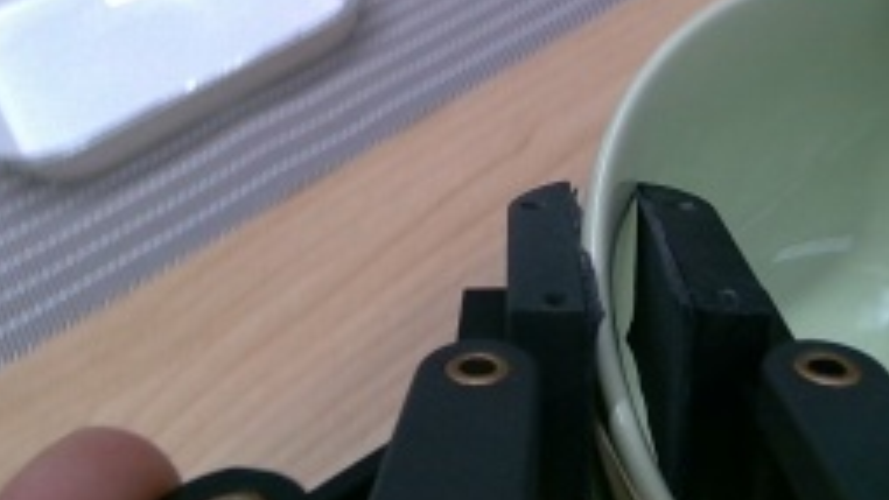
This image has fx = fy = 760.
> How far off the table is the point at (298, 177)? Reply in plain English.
Relative to the table, the height of the point at (298, 177) is 0.0 centimetres.
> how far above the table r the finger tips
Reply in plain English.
To bring its tips level with the table, the hand must descend 9.3 centimetres.
